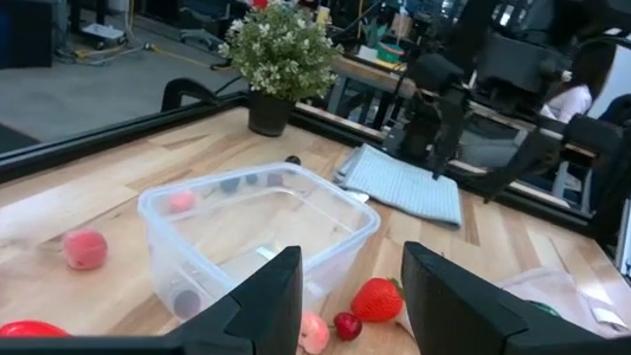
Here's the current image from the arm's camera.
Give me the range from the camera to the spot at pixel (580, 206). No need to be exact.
0.75 m
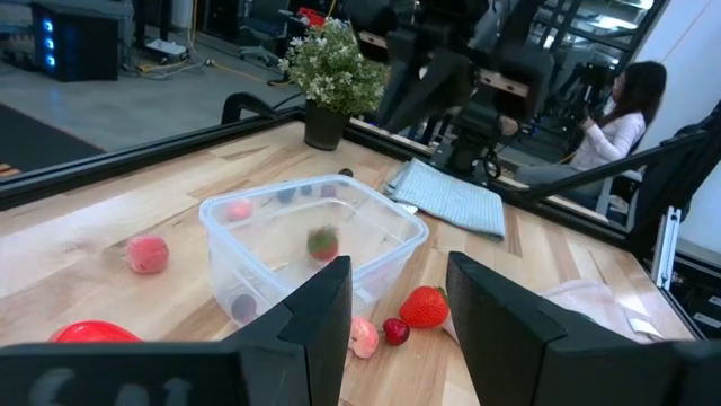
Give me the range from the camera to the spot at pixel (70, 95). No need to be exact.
2.55 m
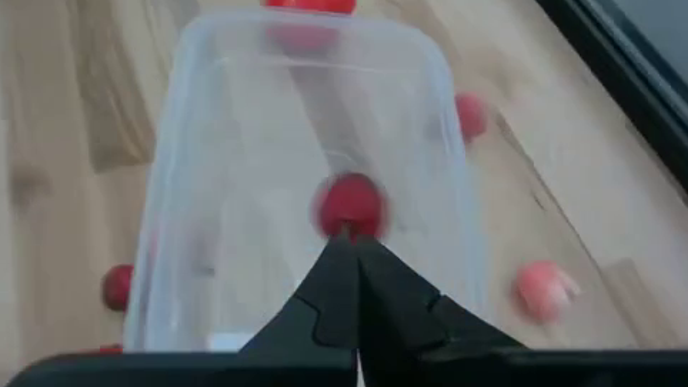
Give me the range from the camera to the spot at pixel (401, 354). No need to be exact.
0.07 m
